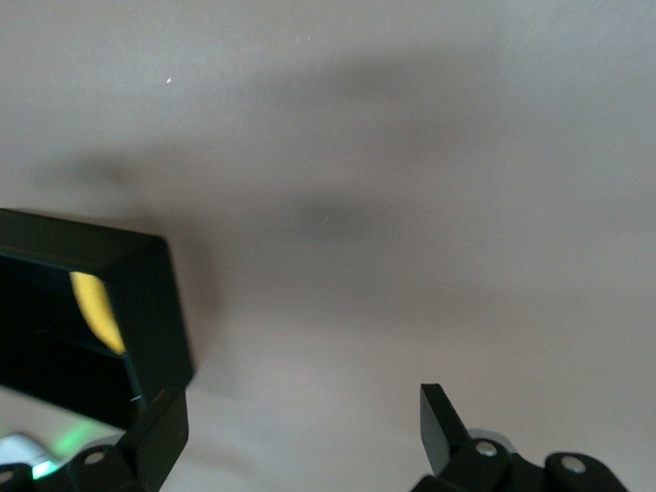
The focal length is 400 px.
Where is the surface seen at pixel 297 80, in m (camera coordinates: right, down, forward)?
(-0.028, -0.142, 0.335)

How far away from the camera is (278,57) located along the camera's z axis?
33.3 centimetres

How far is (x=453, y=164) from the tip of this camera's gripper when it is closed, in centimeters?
23.0

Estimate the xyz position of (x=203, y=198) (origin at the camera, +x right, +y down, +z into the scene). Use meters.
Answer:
(-0.136, -0.053, 0.425)

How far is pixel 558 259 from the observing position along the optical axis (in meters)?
0.324

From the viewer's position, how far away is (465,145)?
1.021ft

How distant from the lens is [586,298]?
329 millimetres

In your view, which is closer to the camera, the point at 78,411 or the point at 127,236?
the point at 127,236

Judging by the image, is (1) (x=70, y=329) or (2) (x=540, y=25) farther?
(1) (x=70, y=329)

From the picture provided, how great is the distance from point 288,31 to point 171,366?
0.410 meters

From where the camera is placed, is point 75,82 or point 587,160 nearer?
point 587,160

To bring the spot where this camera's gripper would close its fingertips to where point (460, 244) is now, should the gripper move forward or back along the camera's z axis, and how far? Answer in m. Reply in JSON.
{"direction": "forward", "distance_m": 0.184}

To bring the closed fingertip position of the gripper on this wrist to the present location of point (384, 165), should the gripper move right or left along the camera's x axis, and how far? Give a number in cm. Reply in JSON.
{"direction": "right", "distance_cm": 5.7}

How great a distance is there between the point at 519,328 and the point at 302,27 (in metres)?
0.321

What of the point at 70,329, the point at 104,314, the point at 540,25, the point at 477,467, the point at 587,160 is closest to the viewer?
the point at 477,467

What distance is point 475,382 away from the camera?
0.406 meters

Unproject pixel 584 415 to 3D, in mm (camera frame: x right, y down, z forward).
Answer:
(244, 162, 377)

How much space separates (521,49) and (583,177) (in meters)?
0.104

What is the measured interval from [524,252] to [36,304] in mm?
666

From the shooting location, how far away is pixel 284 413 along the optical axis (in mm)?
535

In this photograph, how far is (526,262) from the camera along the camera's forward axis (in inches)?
13.14

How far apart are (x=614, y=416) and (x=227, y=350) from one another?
430 mm

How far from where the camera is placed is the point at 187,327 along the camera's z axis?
529mm

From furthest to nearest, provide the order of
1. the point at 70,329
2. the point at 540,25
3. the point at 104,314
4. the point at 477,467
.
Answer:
the point at 70,329 > the point at 104,314 > the point at 540,25 > the point at 477,467

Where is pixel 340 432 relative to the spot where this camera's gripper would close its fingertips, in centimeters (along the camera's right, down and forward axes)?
(2.4, 17.9, 34.7)

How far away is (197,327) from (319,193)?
0.890 feet

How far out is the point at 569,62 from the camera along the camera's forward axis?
10.47 inches
